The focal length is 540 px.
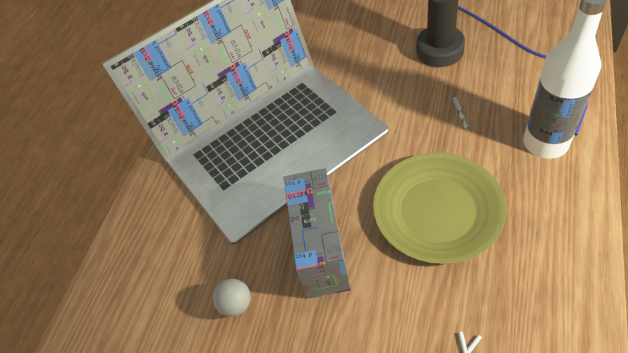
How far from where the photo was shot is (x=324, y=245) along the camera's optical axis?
764 millimetres

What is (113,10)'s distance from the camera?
8.849 ft

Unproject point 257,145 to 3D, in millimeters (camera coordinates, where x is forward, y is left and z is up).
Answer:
(1010, 106, 59)

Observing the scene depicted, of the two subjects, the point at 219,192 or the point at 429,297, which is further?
the point at 219,192

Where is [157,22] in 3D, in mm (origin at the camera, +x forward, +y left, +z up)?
(2593, 756, 745)

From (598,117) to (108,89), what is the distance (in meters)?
2.02

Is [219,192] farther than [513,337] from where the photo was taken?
Yes

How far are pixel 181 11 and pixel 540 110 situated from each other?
2145 millimetres

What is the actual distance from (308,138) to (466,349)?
460 millimetres

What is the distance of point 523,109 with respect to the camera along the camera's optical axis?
3.234 feet

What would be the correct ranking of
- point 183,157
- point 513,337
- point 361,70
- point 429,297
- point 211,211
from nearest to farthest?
point 513,337
point 429,297
point 211,211
point 183,157
point 361,70

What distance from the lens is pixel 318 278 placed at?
2.564 ft

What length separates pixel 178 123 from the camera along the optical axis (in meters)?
1.00

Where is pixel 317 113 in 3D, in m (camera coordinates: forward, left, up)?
(1.035, -0.006, 0.122)

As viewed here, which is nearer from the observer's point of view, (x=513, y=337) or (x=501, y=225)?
(x=513, y=337)

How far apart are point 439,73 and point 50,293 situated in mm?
1494

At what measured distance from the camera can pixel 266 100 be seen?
1.07 m

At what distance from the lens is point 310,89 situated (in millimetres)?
1074

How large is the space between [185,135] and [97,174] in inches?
48.39

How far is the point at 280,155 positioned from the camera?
3.248 ft

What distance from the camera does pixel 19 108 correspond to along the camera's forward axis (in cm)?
237.9

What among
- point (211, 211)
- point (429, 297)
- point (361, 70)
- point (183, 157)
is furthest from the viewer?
point (361, 70)

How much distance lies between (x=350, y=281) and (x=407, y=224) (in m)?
0.14
